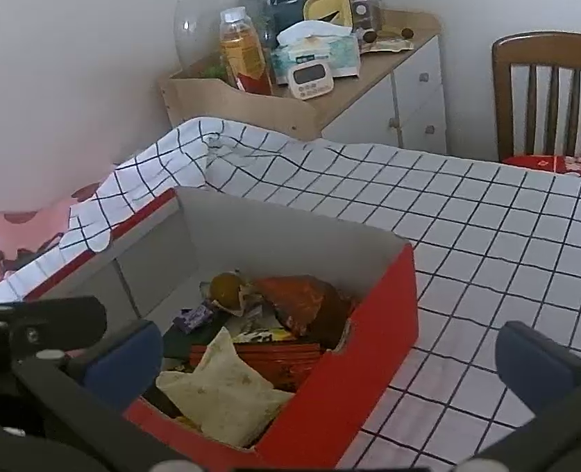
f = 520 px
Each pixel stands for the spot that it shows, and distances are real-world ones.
[request] How far is it from the spot at (268, 361) over to the spot at (248, 389)? Round it. Spell it out.
[reply] three centimetres
[request] How far is it from the spot at (407, 100) over to the spot at (439, 461)? Round it. Spell it out.
[reply] eighty-seven centimetres
[request] How far is it from the spot at (480, 153) over to the spot at (435, 64)? Round it. Spell it out.
[reply] twenty-nine centimetres
